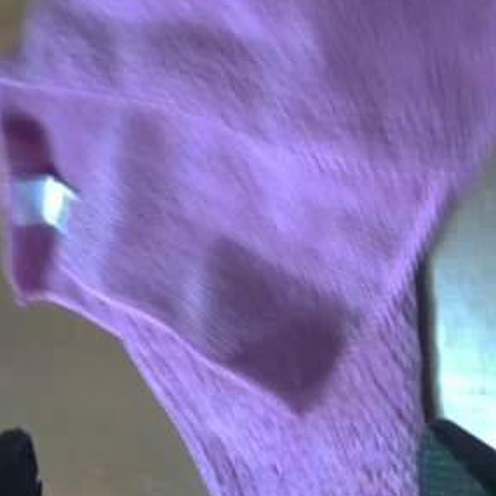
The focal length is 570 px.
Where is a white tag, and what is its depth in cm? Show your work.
Location: (44, 199)
Edge pixels: (12, 196), (71, 206)
Size in the image = √((71 − 12)² + (206 − 196)²) = 60 px
Actual size ≈ 2.5 cm
Distance from the camera = focal length × actual size ÷ size in the image = 570 × 2.5 ÷ 60 = 23.8 cm
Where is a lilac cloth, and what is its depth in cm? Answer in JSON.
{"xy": [253, 91], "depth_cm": 16.1}
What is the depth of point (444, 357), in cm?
16.4
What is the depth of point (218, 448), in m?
0.23
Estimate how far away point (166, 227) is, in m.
0.21
